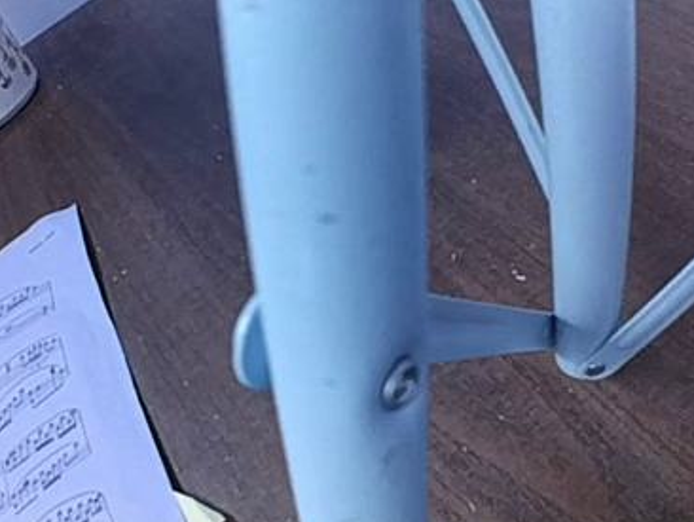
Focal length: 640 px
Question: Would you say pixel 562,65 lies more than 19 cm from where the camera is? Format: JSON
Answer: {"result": false}

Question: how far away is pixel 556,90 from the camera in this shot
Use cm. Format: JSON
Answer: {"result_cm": 11.8}

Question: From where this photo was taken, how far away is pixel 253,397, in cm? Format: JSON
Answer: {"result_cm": 24.0}

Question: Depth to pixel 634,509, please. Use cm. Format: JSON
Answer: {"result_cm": 17.2}

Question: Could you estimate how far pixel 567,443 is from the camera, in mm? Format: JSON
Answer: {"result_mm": 192}

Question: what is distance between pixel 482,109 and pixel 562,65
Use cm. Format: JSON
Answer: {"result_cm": 18.9}

